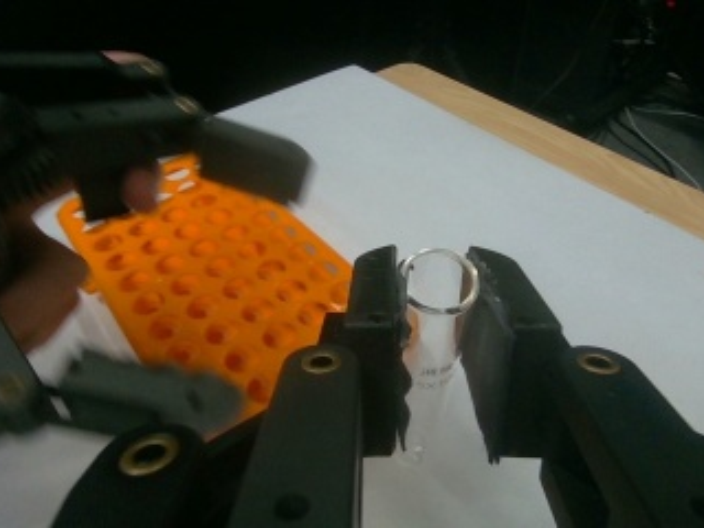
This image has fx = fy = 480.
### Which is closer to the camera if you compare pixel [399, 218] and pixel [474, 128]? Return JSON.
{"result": "pixel [399, 218]"}

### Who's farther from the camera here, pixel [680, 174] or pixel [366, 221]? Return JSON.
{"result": "pixel [680, 174]"}

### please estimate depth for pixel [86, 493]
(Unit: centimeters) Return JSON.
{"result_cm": 5.3}

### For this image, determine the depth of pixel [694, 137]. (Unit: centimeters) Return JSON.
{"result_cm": 160.4}

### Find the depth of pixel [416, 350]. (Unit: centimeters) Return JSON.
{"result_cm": 9.0}

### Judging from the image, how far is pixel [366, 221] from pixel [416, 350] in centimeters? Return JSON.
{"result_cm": 31.1}

